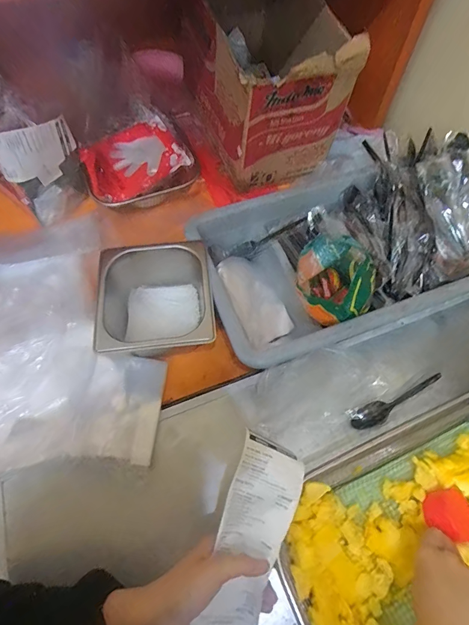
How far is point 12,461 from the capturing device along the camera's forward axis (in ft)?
1.474

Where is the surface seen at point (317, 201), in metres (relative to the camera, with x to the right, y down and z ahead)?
(0.148, -0.198, 0.639)

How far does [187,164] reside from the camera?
0.674 m

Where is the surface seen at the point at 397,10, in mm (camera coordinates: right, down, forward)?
(287, -532, 632)

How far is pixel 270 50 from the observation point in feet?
2.924

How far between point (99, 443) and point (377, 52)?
833 mm

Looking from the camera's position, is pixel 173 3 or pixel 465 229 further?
pixel 173 3

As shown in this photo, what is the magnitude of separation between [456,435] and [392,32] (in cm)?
70.0

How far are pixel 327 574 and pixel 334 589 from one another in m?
0.014

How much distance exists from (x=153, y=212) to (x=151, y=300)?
206mm

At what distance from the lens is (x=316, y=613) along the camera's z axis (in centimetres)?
34.9

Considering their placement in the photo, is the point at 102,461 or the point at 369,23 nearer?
the point at 102,461

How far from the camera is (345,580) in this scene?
1.289 feet

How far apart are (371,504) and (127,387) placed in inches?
13.86

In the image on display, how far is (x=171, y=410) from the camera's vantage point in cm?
50.3

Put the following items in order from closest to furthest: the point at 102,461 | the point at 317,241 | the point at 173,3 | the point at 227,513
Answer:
the point at 227,513 → the point at 102,461 → the point at 317,241 → the point at 173,3

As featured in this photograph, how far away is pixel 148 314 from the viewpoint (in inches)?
22.71

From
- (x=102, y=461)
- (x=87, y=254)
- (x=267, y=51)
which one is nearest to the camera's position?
(x=102, y=461)

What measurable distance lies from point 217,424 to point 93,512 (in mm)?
181

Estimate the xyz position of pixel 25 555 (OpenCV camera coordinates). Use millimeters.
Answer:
(-245, 285, 421)

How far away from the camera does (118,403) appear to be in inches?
19.34

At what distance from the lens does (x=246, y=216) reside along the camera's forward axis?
611 mm

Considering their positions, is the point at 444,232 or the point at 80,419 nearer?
the point at 80,419
